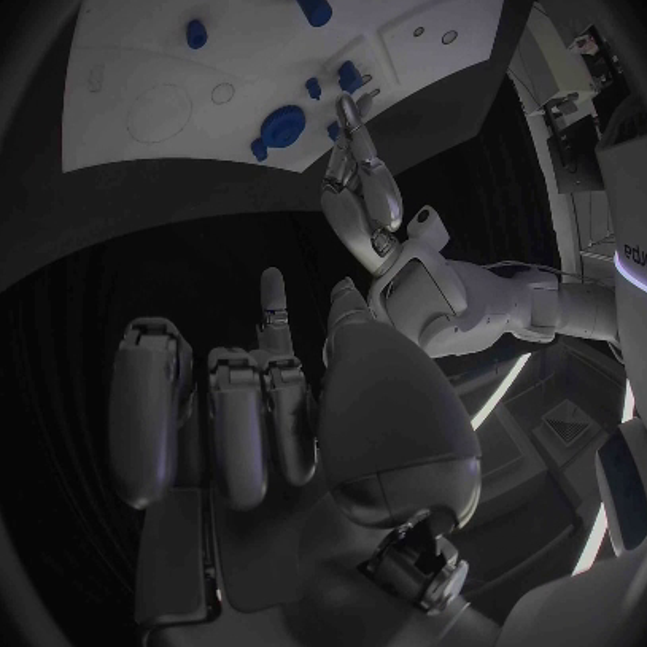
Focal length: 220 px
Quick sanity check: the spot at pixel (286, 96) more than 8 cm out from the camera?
Yes
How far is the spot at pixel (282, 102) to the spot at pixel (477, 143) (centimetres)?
151.7 cm
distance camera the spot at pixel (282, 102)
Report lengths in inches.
7.8 in
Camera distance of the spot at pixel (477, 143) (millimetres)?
999 mm
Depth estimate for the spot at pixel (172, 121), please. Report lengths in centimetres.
13.9 cm
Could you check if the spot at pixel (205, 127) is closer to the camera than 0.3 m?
Yes
